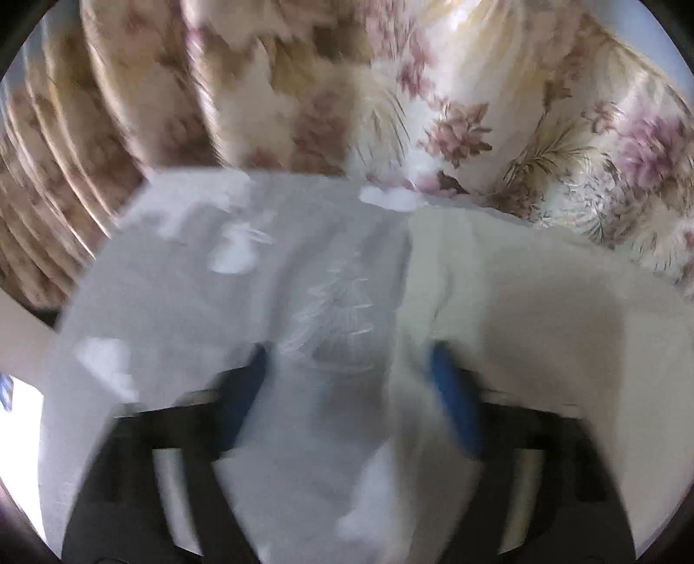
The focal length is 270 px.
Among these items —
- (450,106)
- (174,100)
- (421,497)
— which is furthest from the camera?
(174,100)

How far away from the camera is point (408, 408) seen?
136 millimetres

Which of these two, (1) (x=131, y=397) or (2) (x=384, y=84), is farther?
(2) (x=384, y=84)

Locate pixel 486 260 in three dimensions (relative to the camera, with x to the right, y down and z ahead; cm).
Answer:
(11.1, -1.4, 19.3)

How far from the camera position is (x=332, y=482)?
0.368ft

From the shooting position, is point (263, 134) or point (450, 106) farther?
point (263, 134)

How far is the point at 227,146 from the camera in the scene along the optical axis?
226 mm

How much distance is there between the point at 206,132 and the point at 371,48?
0.246m

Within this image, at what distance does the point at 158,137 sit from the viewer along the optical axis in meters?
0.231

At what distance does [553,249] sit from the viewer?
207 millimetres

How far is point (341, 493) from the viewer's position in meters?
0.109

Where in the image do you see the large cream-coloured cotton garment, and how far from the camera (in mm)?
[542,330], 162 mm

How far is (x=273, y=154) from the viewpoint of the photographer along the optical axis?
0.260m

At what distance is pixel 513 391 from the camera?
0.139 meters

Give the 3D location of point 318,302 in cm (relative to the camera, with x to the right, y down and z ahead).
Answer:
(-1.8, 1.5, 16.9)

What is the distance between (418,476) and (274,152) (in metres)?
0.308

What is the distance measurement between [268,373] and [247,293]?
5.7cm

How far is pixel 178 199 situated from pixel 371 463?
0.273 meters
